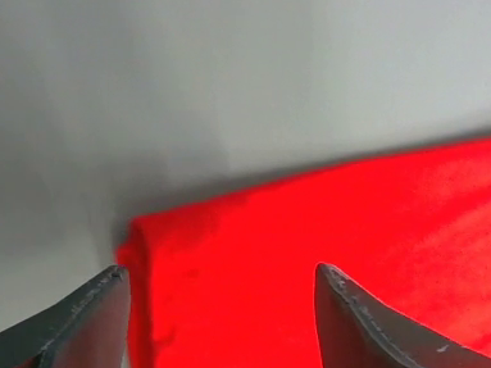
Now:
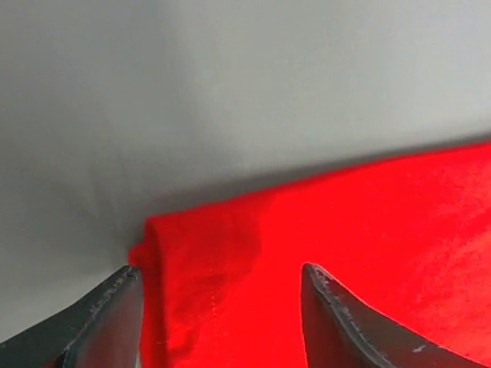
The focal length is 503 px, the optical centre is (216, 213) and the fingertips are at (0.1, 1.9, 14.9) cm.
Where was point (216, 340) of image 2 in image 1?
[199, 329]
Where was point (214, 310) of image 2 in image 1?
[199, 302]
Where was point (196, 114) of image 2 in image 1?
[176, 121]
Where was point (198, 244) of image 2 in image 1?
[181, 240]
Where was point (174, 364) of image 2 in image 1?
[160, 353]
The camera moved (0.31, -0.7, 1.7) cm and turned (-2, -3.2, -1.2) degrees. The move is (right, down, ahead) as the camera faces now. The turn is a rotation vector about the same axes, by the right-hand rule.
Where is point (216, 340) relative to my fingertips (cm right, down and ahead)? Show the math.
Same point in image 1: (199, 329)
Lens distortion: small
Without the rotation = (199, 329) rotated by (2, 3.2, 1.2) degrees = (225, 311)
Disparity in y = 311 − 340 = -29 px
Pixels from centre = 311 − 213 = 98 px
Depth = (focal length × move down − pixels from centre × move ahead) ÷ disparity = (503 × (-0.7) − 98 × 1.7) ÷ (-29) = (-352.1 − 166.6) ÷ (-29) = -518.7 ÷ (-29) = 17.9 cm
Right of the camera = (x − centre x) × depth ÷ focal length = (216 − 216) × 17.9 ÷ 503 = 0.0 cm
Down from the camera = (y − centre y) × depth ÷ focal length = (340 − 213) × 17.9 ÷ 503 = 4.5 cm
From the fingertips = (right, down, depth) − fingertips = (0.0, 4.5, 17.9) − (0.1, 1.9, 14.9) = (-0.1, 2.6, 3.0) cm
Would the fingertips close on that exact spot? no
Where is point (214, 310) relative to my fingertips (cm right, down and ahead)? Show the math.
Same point in image 1: (199, 302)
Lens distortion: small
Without the rotation = (199, 302) rotated by (2, 3.2, 1.2) degrees = (225, 284)
Disparity in y = 284 − 310 = -26 px
Pixels from centre = 284 − 213 = 71 px
Depth = (focal length × move down − pixels from centre × move ahead) ÷ disparity = (503 × (-0.7) − 71 × 1.7) ÷ (-26) = (-352.1 − 120.7) ÷ (-26) = -472.8 ÷ (-26) = 18.2 cm
Right of the camera = (x − centre x) × depth ÷ focal length = (214 − 216) × 18.2 ÷ 503 = -0.1 cm
Down from the camera = (y − centre y) × depth ÷ focal length = (310 − 213) × 18.2 ÷ 503 = 3.5 cm
From the fingertips = (right, down, depth) − fingertips = (-0.1, 3.5, 18.2) − (0.1, 1.9, 14.9) = (-0.2, 1.6, 3.3) cm
Would the fingertips close on that exact spot? no
